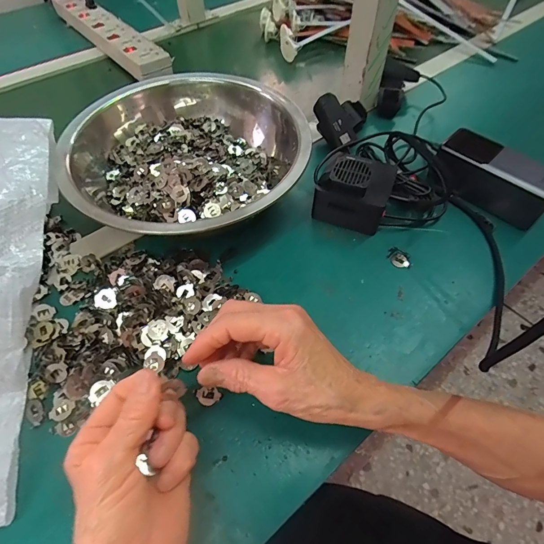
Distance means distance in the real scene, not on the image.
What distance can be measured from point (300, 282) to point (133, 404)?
19.5cm

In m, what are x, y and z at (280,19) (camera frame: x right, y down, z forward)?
(0.017, -0.481, 0.665)

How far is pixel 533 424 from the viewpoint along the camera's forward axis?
0.265 m

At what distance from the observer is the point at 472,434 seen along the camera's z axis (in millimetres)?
254

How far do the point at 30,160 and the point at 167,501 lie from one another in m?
0.280

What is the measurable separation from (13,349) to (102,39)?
2.014ft

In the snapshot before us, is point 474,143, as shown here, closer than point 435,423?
No

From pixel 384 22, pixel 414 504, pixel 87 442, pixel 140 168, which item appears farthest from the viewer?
pixel 414 504

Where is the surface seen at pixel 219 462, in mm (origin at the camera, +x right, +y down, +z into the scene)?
(-40, 144, 265)

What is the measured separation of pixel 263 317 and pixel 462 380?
1.071 m

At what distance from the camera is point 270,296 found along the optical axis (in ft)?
1.115

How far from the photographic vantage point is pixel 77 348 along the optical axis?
29.8 centimetres

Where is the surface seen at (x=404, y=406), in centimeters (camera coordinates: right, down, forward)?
(9.1, 9.3, 24.0)

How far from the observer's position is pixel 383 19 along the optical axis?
16.77 inches

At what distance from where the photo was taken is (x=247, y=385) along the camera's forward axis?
23.2 centimetres

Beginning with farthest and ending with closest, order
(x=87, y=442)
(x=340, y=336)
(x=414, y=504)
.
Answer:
(x=414, y=504)
(x=340, y=336)
(x=87, y=442)

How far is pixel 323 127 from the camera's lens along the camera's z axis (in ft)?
1.521

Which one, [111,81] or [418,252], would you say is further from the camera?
[111,81]

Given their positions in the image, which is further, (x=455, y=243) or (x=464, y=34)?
(x=464, y=34)

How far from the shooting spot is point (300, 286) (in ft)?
1.154

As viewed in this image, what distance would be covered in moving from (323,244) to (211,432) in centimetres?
21.7

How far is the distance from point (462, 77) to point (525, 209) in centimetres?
37.9

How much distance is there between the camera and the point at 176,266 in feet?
1.165
